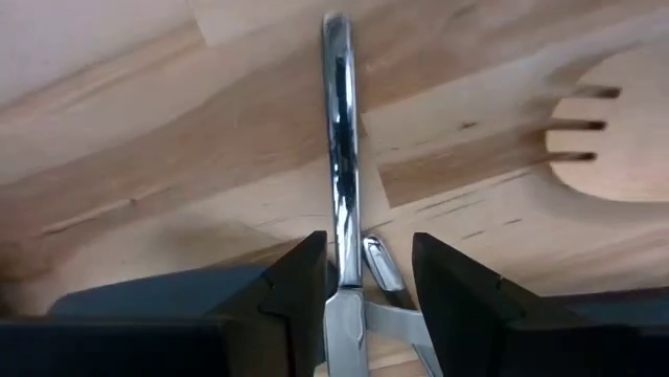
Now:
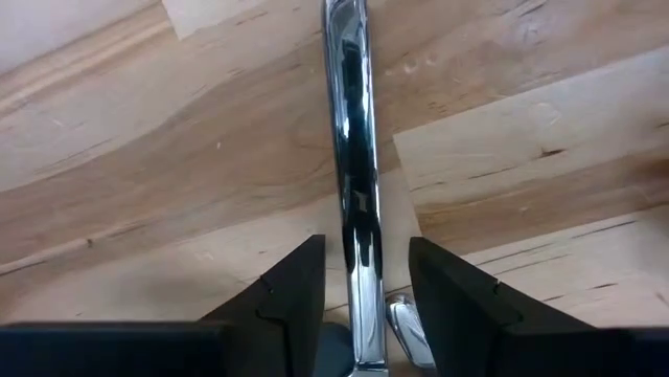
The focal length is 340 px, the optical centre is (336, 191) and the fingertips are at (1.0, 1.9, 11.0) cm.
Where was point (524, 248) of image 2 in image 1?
[456, 195]
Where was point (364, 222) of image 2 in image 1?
[346, 181]
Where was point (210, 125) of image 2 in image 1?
[229, 109]
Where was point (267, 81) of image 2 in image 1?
[272, 76]
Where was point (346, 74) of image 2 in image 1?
[337, 80]
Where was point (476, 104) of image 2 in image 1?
[417, 91]
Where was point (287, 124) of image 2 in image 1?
[287, 107]
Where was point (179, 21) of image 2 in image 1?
[208, 34]
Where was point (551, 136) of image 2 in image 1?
[468, 114]
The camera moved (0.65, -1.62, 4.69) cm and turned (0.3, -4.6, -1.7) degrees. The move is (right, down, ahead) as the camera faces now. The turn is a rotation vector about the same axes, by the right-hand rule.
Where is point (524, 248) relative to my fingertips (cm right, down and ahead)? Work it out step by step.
Same point in image 1: (456, 195)
Lens distortion: small
With the camera's turn undone = (456, 195) rotated by (-0.3, 4.6, 1.7) degrees = (487, 201)
Disparity in y = 201 - 248 = -47 px
Pixels from centre = 201 - 191 = 10 px
Depth = (focal length * move down - pixels from centre * move ahead) / disparity = (340 * (-1.62) - 10 * 4.69) / (-47) = (-550.8 - 46.9) / (-47) = -597.7 / (-47) = 12.7 cm
Right of the camera = (x - centre x) * depth / focal length = (524 - 336) * 12.7 / 340 = 7.0 cm
Down from the camera = (y - centre y) * depth / focal length = (248 - 191) * 12.7 / 340 = 2.1 cm
From the fingertips = (right, down, depth) - fingertips = (7.0, 2.1, 12.7) - (1.0, 1.9, 11.0) = (6.0, 0.2, 1.7) cm
Would the fingertips close on that exact spot? no
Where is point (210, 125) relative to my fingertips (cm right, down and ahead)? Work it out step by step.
Same point in image 1: (229, 109)
Lens distortion: small
With the camera's turn undone = (229, 109) rotated by (-0.3, 4.6, 1.7) degrees = (261, 110)
Disparity in x = 261 - 210 = 51 px
Pixels from centre = 261 - 336 = -75 px
Depth = (focal length * move right - pixels from centre * move ahead) / disparity = (340 * 0.65 - (-75) * 4.69) / 51 = (221 - (-351.75)) / 51 = 572.75 / 51 = 11.2 cm
Right of the camera = (x - centre x) * depth / focal length = (210 - 336) * 11.2 / 340 = -4.2 cm
Down from the camera = (y - centre y) * depth / focal length = (125 - 191) * 11.2 / 340 = -2.2 cm
From the fingertips = (right, down, depth) - fingertips = (-4.2, -2.2, 11.2) - (1.0, 1.9, 11.0) = (-5.2, -4.1, 0.2) cm
Would the fingertips close on that exact spot? no
